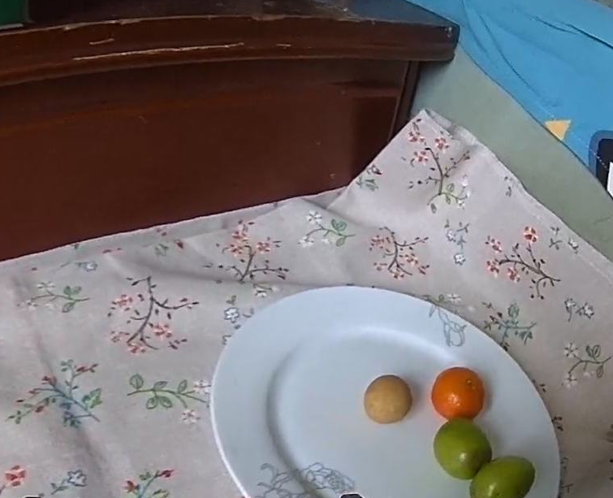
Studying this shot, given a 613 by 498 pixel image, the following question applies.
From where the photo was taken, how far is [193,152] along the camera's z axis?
39.9 centimetres

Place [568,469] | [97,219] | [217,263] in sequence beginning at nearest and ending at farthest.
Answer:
[568,469] → [97,219] → [217,263]

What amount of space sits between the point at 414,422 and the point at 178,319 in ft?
0.508

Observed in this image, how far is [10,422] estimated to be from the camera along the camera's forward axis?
277 mm

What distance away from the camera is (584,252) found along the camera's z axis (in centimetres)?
37.5

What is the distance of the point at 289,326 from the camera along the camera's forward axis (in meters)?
0.369

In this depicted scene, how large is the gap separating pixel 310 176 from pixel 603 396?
0.271 m

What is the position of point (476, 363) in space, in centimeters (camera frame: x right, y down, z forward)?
(11.2, 7.0, 38.1)

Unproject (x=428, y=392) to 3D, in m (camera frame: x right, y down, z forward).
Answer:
(0.076, 0.085, 0.359)

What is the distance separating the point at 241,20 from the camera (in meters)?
0.342

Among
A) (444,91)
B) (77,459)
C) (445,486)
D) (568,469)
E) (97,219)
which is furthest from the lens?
(444,91)

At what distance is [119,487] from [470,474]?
18.3cm

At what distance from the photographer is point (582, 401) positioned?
1.256 ft

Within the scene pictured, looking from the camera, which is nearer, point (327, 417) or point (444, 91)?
point (327, 417)

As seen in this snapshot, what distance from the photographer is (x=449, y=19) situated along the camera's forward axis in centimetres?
45.6

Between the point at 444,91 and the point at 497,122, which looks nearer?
the point at 497,122

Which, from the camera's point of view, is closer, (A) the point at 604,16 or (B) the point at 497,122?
(A) the point at 604,16

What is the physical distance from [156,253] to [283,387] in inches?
5.43

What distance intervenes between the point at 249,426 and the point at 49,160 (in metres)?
0.197

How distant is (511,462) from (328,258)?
206 millimetres

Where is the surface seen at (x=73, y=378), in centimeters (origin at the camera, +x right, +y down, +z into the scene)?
(-12.9, 7.1, 31.3)

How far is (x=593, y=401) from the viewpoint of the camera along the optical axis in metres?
0.378

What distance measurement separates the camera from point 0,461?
25.9 cm
